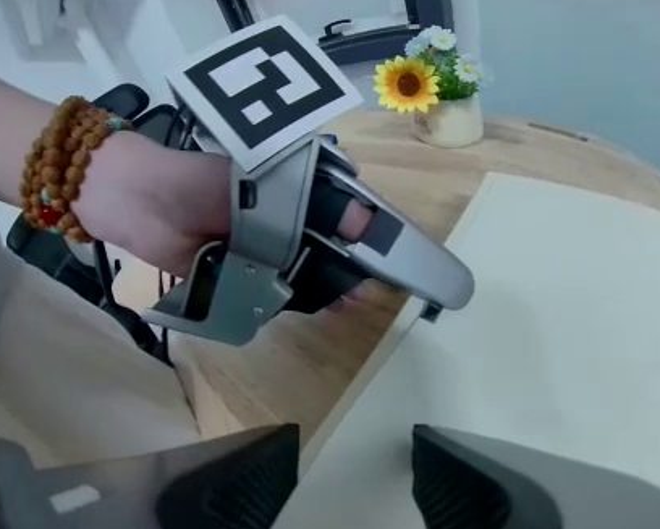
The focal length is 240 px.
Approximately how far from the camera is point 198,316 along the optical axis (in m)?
0.131

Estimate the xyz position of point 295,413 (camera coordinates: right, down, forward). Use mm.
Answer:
(-31, 121, 176)

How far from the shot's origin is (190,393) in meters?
0.220

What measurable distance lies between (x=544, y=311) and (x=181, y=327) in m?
0.217

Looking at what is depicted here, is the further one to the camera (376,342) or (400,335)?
(376,342)

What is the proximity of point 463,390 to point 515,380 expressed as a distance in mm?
30

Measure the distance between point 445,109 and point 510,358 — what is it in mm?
369

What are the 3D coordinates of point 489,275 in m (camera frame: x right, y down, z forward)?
(0.107, 0.005, 0.144)

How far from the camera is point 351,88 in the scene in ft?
0.403

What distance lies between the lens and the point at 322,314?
230 millimetres

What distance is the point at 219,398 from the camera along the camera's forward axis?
0.206 metres

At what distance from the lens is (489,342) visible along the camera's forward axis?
0.385 ft

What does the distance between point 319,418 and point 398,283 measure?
12.6cm

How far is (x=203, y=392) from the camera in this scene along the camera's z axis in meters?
0.217

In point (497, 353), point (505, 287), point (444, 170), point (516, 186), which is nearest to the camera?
point (497, 353)

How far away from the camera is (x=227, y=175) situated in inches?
4.91

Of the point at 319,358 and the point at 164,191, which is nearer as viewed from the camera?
the point at 164,191

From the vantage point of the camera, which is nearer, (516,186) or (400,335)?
(400,335)

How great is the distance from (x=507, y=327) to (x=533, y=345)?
0.019 m

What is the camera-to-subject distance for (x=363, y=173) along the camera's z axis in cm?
37.7

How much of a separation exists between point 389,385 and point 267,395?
0.410 feet

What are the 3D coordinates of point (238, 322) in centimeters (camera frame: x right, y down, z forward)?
(-5.1, 3.1, 13.0)

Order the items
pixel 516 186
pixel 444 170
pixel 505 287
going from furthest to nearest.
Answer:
1. pixel 444 170
2. pixel 516 186
3. pixel 505 287
